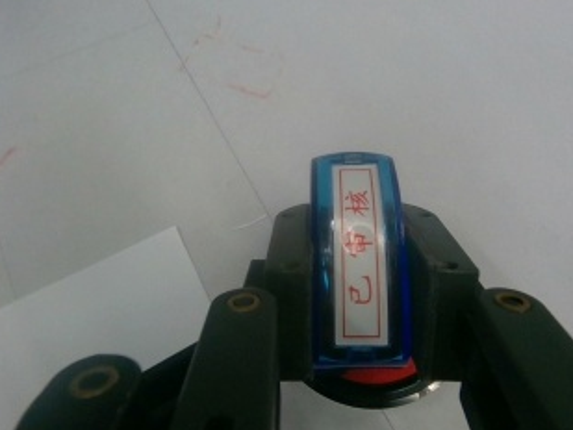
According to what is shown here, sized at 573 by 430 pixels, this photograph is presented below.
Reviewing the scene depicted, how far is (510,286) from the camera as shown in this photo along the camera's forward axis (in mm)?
142

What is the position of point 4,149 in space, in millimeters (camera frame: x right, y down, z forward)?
(-114, -27, 171)

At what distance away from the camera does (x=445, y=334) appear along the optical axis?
7.3 centimetres

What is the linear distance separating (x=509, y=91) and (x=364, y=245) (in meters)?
0.140

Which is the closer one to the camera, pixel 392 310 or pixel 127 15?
pixel 392 310

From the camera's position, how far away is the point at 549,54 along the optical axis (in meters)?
0.182

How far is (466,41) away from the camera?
186mm

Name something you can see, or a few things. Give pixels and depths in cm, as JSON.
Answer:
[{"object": "glossy blue stamp", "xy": [360, 264], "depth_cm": 8.1}]

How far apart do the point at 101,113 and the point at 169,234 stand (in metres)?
0.064

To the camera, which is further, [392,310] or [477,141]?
[477,141]

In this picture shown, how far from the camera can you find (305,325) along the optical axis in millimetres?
75

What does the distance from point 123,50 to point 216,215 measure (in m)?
0.094

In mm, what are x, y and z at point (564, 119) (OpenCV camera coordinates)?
(123, -42, 169)

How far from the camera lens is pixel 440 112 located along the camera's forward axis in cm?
17.1

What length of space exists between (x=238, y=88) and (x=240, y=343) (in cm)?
14.1

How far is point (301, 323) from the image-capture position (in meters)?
0.075

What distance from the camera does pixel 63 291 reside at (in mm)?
148

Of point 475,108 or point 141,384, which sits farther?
point 475,108
